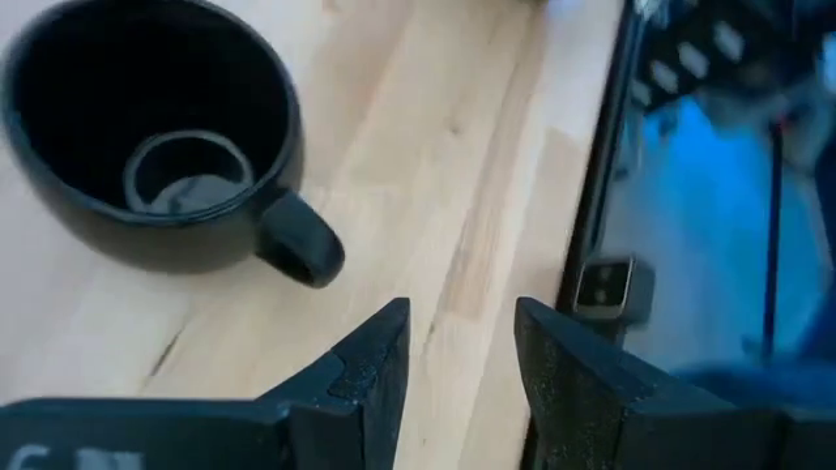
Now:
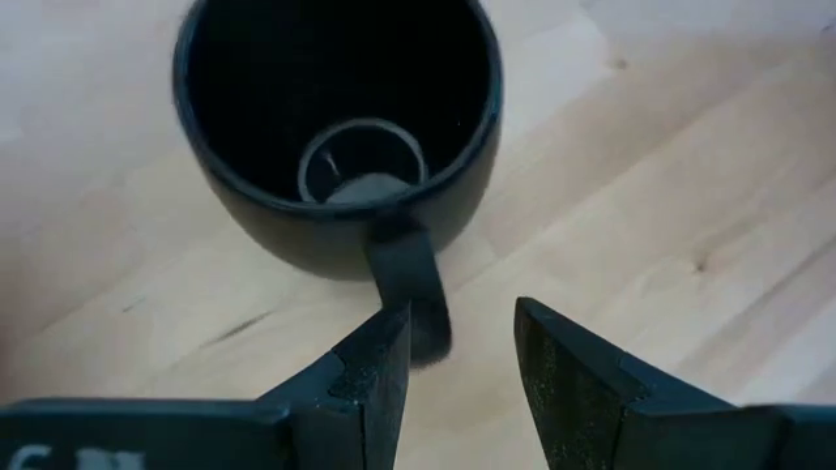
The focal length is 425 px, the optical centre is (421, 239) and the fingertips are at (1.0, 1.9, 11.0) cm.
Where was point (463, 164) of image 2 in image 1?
[291, 143]
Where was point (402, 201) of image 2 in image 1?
[261, 188]
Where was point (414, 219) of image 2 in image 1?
[276, 189]
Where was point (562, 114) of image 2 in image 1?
[317, 60]
